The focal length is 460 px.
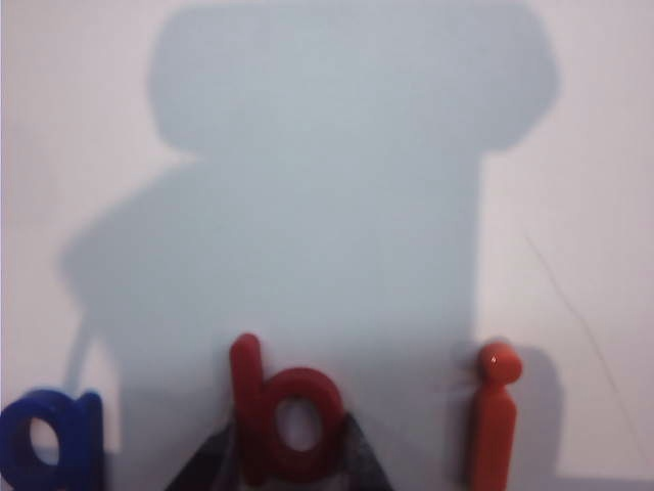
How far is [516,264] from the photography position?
9.1cm

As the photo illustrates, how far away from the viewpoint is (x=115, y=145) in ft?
0.308

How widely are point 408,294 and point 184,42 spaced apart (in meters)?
0.066

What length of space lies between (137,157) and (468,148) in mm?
65

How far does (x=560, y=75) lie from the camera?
8.7 centimetres

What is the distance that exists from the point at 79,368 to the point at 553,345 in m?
0.099

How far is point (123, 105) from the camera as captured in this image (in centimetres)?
9.3

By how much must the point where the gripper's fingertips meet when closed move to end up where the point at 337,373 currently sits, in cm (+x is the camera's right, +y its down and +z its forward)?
(1.0, -1.0, 0.1)

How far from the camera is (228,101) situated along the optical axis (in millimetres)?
91

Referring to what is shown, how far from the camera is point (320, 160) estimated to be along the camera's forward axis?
0.091 metres

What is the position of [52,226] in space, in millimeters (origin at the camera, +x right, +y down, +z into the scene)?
(-58, -4, 97)

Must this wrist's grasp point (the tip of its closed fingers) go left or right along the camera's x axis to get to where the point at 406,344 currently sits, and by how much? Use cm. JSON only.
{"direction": "right", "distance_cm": 2.4}

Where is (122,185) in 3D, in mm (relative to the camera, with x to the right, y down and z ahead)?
(-43, -12, 95)

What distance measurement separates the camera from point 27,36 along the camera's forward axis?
0.092 metres

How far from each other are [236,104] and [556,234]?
6.7 centimetres

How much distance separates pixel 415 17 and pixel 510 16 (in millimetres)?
17

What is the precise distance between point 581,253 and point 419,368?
1.53 inches

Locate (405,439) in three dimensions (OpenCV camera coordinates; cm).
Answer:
(1.5, 4.1, 9.8)

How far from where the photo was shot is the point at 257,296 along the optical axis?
0.096m

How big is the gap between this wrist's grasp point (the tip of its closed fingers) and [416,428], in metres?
0.026

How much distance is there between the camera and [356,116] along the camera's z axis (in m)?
0.090
